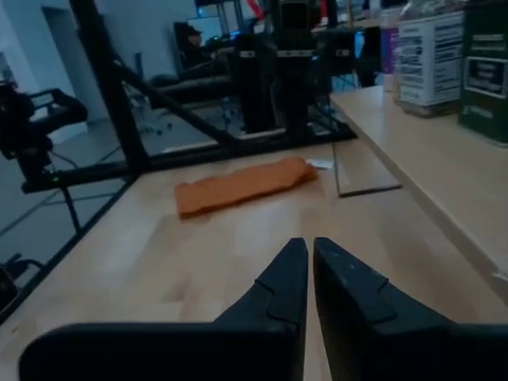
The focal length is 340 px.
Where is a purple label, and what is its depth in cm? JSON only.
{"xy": [389, 32], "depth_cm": 37.4}
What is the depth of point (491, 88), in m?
0.211
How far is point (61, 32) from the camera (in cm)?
480.0
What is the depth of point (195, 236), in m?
0.474
